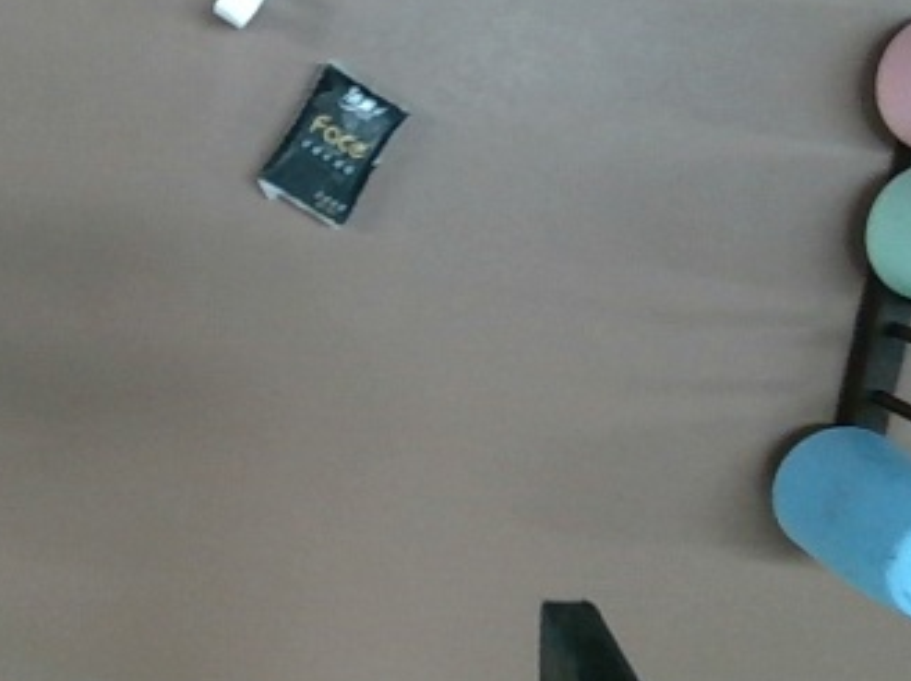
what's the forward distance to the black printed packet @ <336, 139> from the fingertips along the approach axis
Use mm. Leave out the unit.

424

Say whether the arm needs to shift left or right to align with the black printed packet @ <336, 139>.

right

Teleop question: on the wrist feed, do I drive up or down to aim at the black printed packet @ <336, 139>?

up

